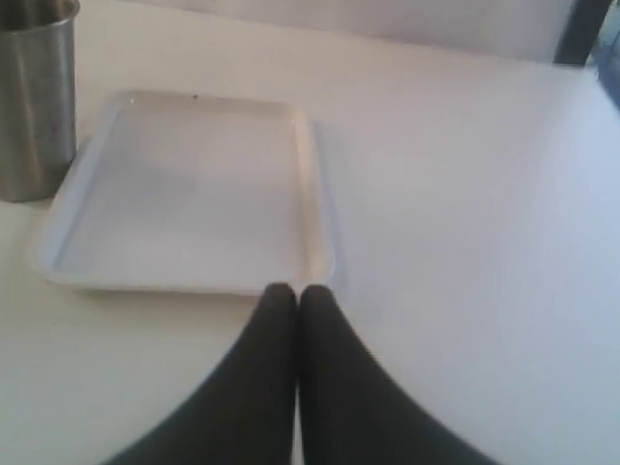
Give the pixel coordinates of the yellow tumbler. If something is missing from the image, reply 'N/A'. N/A
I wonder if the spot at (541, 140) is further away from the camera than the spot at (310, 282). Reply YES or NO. YES
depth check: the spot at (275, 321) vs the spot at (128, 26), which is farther the spot at (128, 26)
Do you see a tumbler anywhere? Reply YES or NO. YES
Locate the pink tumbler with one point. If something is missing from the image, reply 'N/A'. N/A
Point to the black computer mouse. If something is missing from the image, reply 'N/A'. N/A
